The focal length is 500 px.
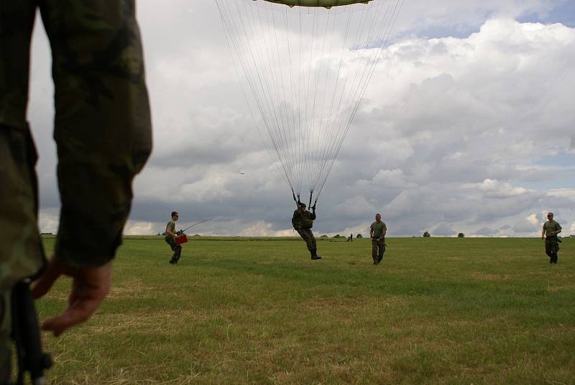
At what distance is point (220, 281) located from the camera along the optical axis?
54.3ft

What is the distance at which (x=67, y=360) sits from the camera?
674cm

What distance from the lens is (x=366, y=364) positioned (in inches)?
262

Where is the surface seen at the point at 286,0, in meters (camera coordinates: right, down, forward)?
(-0.03, -5.98, 15.68)

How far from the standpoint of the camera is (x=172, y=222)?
24.4 meters

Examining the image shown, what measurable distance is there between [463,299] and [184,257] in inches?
867

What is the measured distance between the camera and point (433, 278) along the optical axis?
18281 millimetres

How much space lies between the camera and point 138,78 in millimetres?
1261

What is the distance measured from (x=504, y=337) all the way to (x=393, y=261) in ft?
66.5

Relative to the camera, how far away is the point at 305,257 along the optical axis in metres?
32.3

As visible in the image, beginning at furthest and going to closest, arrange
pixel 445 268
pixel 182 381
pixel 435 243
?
pixel 435 243 → pixel 445 268 → pixel 182 381

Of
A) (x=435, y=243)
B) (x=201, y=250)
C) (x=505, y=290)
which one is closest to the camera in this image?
(x=505, y=290)

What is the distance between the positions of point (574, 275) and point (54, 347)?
1851 cm

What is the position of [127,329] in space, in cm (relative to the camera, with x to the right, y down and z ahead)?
(-284, 244, 895)

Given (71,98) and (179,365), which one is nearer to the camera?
(71,98)

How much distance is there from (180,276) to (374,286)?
23.5 feet

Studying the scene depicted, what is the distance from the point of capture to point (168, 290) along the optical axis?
14531 millimetres

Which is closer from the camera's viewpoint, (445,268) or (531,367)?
(531,367)

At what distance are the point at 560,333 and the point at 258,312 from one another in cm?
568

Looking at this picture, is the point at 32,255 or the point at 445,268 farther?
the point at 445,268

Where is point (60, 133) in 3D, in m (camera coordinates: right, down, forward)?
(-0.54, -0.14, 1.19)

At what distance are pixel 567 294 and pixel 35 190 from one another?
1465cm

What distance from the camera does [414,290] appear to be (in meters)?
14.7
